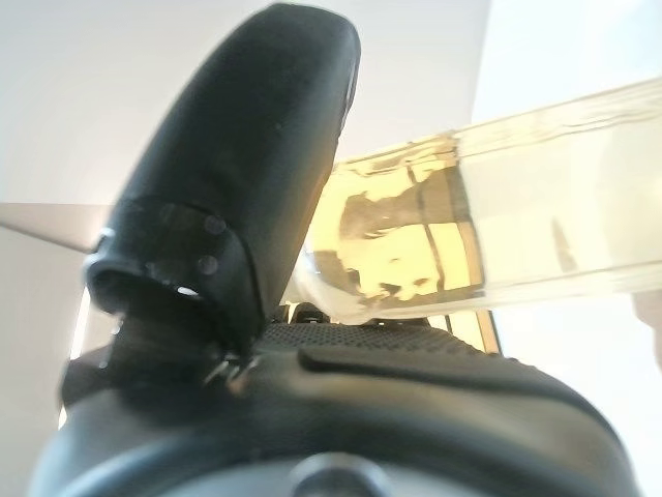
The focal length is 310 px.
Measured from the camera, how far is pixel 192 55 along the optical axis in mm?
286

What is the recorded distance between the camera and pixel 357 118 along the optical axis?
366 mm

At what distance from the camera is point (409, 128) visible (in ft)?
1.26

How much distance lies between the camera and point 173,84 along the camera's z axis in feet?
1.02

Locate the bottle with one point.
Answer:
[528,222]
